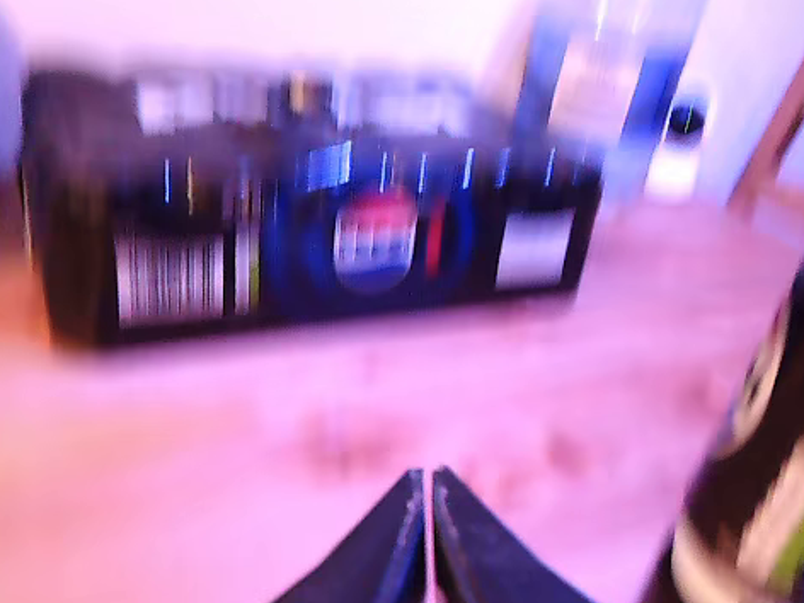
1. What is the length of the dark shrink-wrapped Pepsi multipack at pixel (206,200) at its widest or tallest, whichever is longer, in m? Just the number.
0.386
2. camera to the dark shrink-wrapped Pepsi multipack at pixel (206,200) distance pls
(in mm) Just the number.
441
